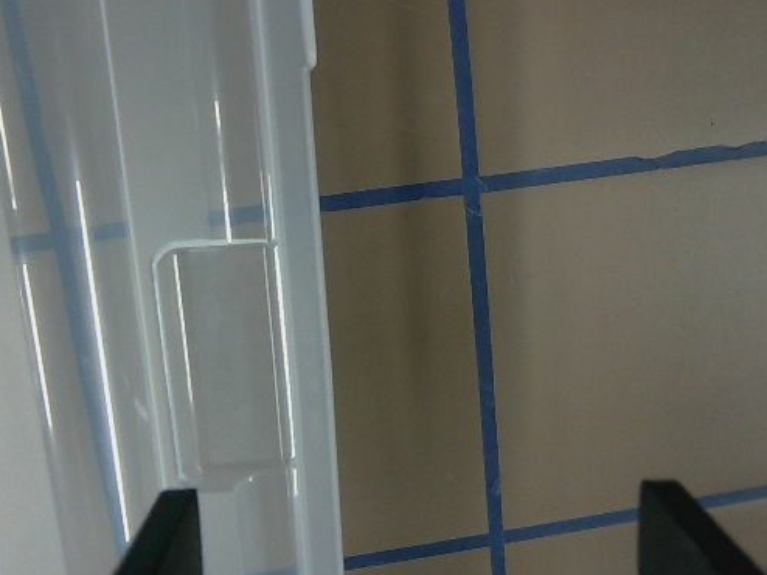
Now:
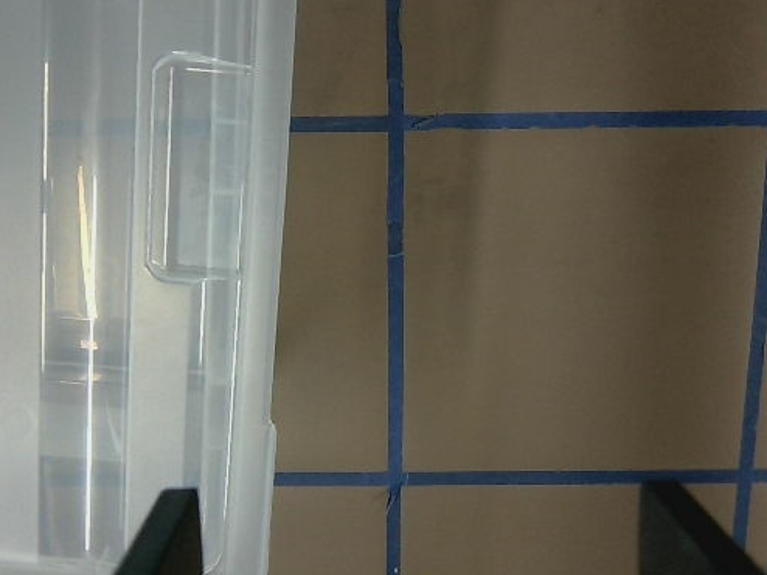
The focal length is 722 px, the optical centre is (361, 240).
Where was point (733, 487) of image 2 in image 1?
[486, 551]
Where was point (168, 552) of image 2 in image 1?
on the gripper
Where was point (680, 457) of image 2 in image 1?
[428, 531]
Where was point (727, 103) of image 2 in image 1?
[416, 176]
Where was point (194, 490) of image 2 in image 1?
on the gripper
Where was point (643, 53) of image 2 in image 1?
[319, 134]
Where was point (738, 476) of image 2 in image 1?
[489, 540]
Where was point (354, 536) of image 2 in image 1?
out of view
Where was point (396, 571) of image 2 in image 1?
out of view
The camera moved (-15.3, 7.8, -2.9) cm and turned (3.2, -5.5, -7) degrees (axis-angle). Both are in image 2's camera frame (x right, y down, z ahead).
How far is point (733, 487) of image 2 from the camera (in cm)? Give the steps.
In image 1: (486, 551)
Lens distortion: small
With the camera's turn undone = (486, 551) rotated by (-3.2, 5.5, 7) degrees = (519, 625)
Parallax in x = 519 - 733 = -214 px
Pixels from centre = 519 - 361 = 158 px
Depth = (focal length * move right - pixels from centre * move ahead) / parallax = (722 * (-15.3) - 158 * (-2.9)) / (-214) = (-11046.6 - (-458.2)) / (-214) = -10588.4 / (-214) = 49.5 cm
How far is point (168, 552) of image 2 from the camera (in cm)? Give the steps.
In image 1: it moves with the camera, so can't triangulate
Depth by eye ≈ 12.2 cm
